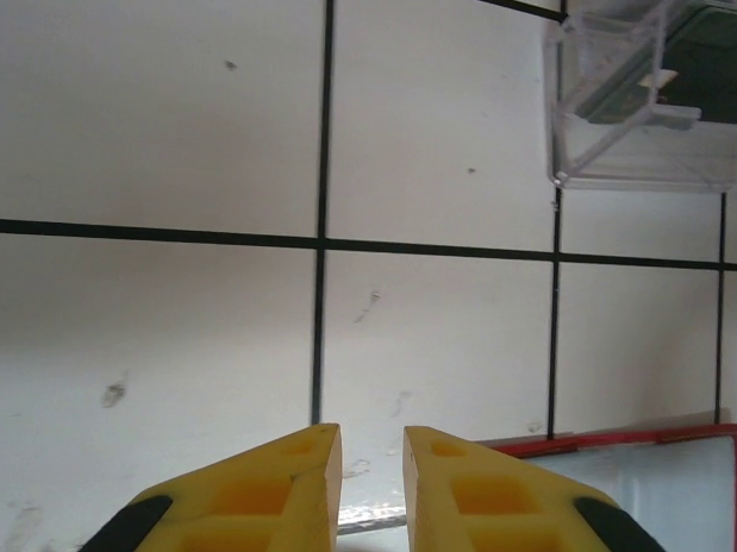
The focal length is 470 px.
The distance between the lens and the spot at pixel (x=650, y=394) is 21 cm.
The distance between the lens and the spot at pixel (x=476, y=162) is 18 cm.
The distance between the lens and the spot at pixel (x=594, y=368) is 20 cm.
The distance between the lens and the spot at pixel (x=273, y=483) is 7 cm.
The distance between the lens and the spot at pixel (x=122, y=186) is 14 cm.
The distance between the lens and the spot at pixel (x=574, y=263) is 20 cm.
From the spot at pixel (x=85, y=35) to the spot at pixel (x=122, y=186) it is 5 cm.
